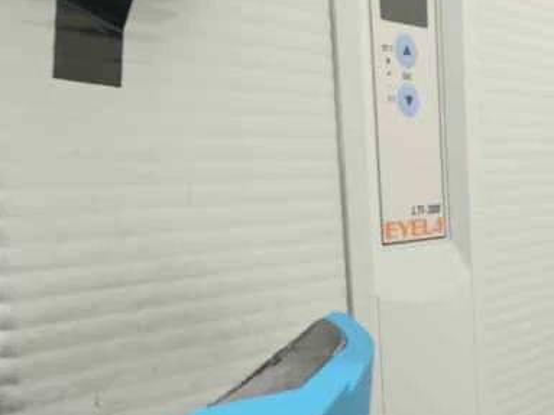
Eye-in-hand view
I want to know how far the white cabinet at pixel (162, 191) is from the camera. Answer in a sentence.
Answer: Seen from the camera, the white cabinet at pixel (162, 191) lies at a depth of 157 mm.
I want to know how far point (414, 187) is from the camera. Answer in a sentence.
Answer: Seen from the camera, point (414, 187) lies at a depth of 200 mm.
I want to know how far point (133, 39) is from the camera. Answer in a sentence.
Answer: Seen from the camera, point (133, 39) lies at a depth of 156 mm.
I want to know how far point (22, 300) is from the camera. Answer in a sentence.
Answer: Seen from the camera, point (22, 300) lies at a depth of 139 mm.
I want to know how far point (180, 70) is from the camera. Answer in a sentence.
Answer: Seen from the camera, point (180, 70) lies at a depth of 161 mm.
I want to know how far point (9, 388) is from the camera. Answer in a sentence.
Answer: Seen from the camera, point (9, 388) lies at a depth of 137 mm.
